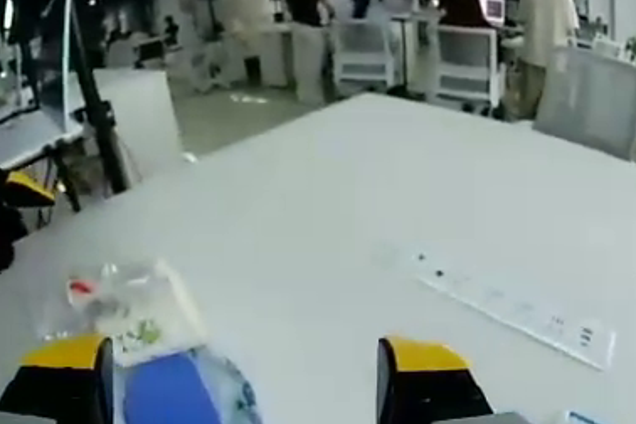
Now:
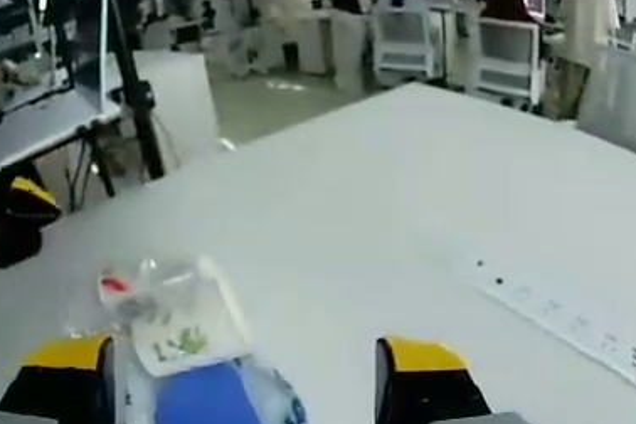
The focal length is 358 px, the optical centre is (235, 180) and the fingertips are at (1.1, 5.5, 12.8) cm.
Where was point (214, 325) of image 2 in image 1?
[169, 318]
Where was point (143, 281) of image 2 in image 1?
[106, 284]
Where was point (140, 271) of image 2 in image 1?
[103, 275]
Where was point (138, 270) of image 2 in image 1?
[101, 274]
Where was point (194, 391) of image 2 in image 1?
[155, 378]
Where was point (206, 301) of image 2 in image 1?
[161, 297]
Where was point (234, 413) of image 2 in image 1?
[191, 397]
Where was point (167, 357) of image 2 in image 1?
[128, 348]
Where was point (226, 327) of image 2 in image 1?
[180, 320]
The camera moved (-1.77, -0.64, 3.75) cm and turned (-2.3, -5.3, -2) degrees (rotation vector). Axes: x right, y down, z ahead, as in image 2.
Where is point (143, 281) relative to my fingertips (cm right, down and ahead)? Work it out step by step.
In image 1: (106, 284)
Lens distortion: too large to triangulate
Depth by eye ~ 31.6 cm
Right of the camera ~ -8.5 cm
Down from the camera ~ 9.5 cm
From the fingertips = (right, down, depth) - fingertips = (-8.5, 9.5, 31.6) - (1.1, 5.5, 12.8) = (-9.6, 4.0, 18.8) cm
Would closing now pinch that exact spot? no
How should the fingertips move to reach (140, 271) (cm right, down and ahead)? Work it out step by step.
In image 1: (103, 275)
Lens distortion: too large to triangulate
Depth by eye ~ 32.5 cm
Right of the camera ~ -9.1 cm
Down from the camera ~ 8.7 cm
From the fingertips = (right, down, depth) - fingertips = (-9.1, 8.7, 32.5) - (1.1, 5.5, 12.8) = (-10.2, 3.2, 19.7) cm
Would closing now pinch that exact spot? no
